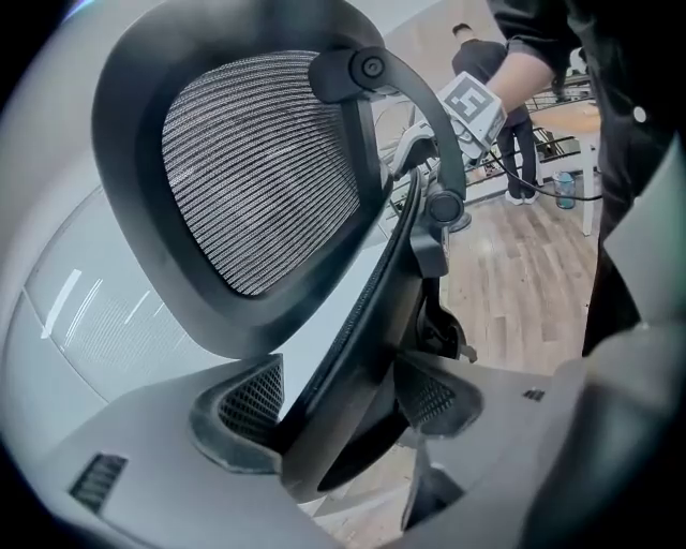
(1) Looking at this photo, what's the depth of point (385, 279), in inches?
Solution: Around 4.3 in.
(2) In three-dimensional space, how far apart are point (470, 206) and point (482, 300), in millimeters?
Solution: Around 1306 mm.
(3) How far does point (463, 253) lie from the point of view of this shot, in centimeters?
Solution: Around 119.2 cm.
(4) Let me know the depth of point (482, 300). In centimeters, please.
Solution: Around 84.4 cm.
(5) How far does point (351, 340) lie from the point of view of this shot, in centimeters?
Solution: Around 9.3 cm.
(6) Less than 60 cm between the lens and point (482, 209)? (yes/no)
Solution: No.
